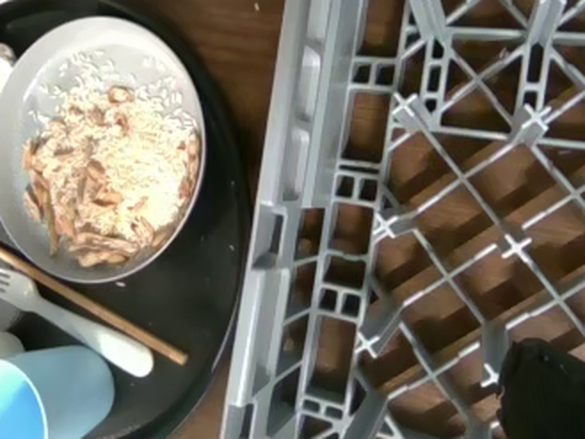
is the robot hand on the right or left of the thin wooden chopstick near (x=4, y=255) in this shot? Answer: Right
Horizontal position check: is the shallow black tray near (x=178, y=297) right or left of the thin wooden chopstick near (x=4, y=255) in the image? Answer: Right
